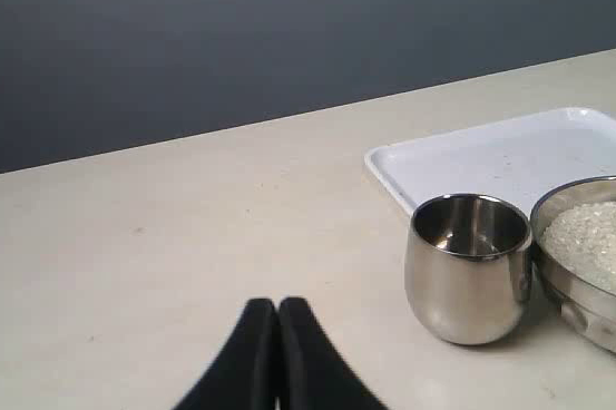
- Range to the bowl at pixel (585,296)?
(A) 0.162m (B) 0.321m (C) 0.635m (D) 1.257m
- B
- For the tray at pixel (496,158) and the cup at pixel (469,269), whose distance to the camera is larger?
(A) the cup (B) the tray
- B
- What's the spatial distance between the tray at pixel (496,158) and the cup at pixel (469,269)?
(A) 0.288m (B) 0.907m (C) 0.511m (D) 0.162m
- A
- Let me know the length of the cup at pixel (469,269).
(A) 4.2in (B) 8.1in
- A
